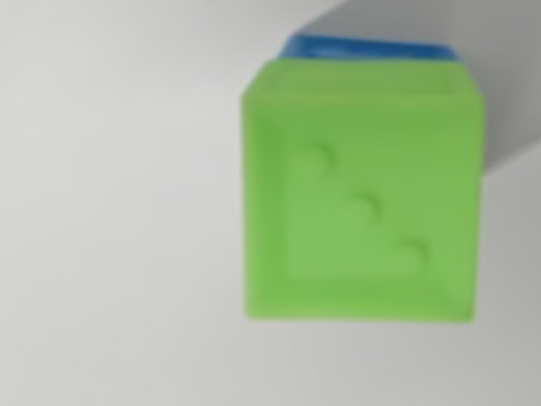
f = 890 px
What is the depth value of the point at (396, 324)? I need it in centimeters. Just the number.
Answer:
32.0
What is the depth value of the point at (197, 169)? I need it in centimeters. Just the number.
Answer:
30.9
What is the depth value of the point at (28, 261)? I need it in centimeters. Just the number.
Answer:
32.6
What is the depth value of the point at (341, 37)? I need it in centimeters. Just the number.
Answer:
29.0
